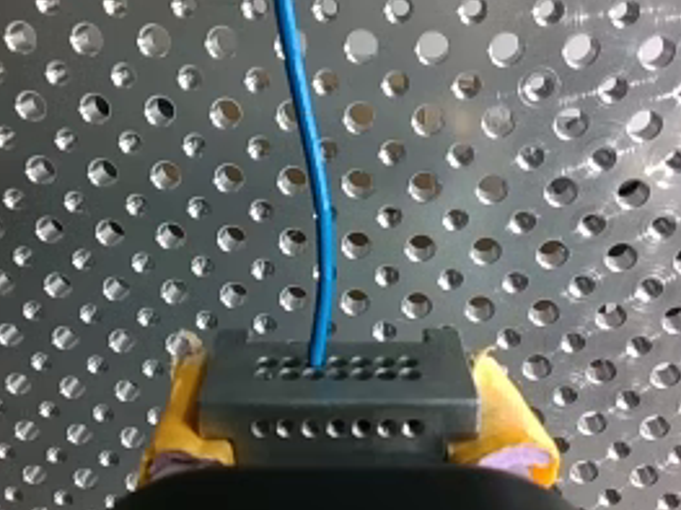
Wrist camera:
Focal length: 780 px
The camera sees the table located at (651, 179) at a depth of 231 mm.
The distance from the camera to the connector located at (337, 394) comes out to 120 mm.
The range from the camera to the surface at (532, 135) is 228 mm.
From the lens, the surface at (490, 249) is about 248 mm away.
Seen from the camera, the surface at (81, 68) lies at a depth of 232 mm.
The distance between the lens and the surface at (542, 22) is 217 mm.
